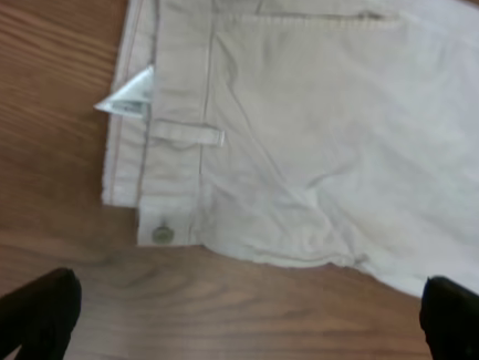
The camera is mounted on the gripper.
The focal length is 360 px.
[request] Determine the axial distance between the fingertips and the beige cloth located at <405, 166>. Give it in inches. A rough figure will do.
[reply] 9 in
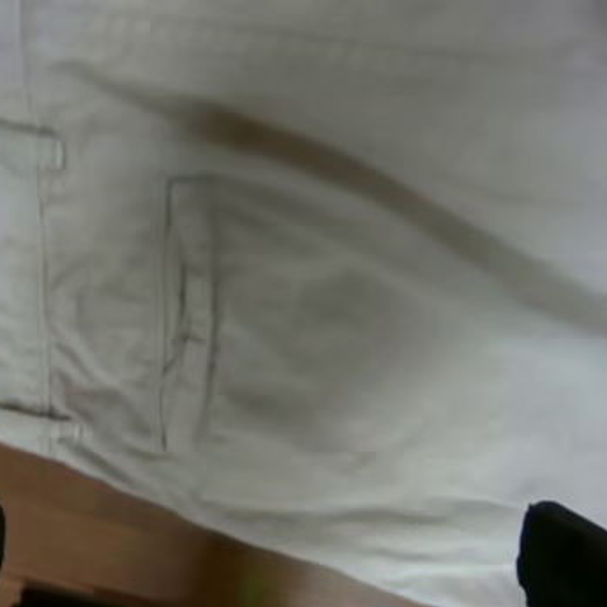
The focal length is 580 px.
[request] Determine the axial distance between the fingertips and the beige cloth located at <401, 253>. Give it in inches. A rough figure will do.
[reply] 6 in
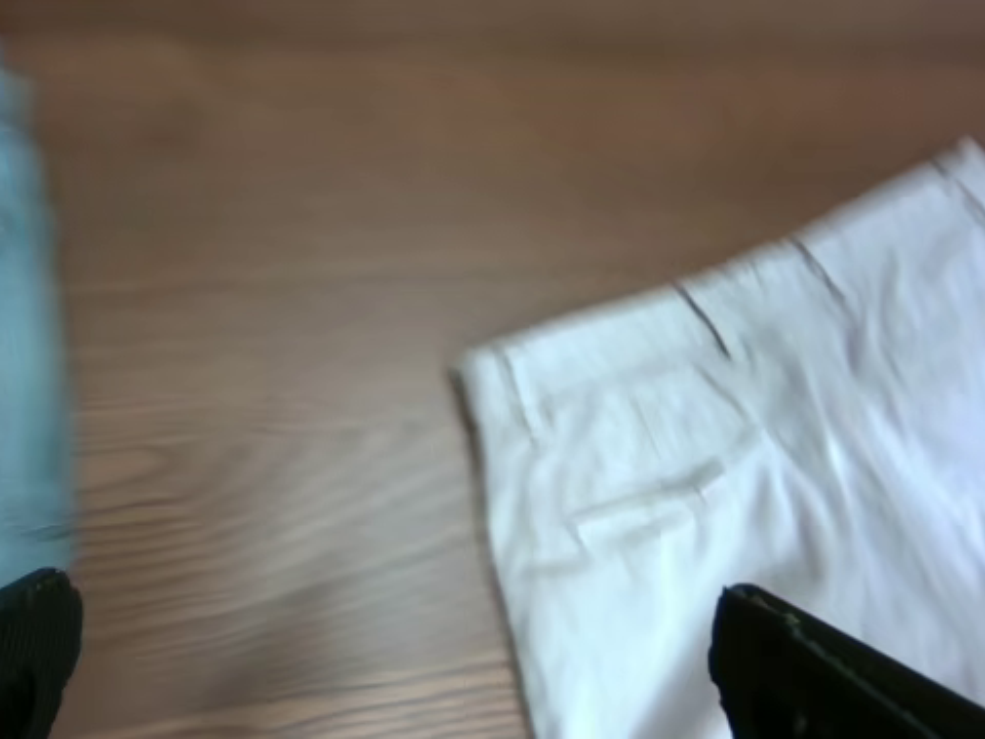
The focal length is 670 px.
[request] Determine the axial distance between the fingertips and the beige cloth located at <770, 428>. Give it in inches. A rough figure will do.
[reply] 11 in
